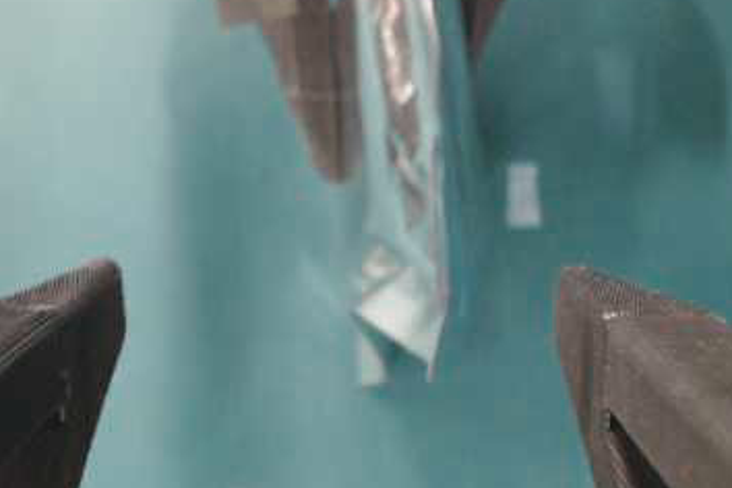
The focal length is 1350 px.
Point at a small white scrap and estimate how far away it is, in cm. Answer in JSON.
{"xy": [522, 197], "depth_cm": 39.1}
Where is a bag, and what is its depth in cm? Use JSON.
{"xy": [400, 110], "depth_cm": 22.0}
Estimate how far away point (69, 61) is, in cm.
38.8
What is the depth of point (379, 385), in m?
0.379
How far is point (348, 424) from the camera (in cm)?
37.7
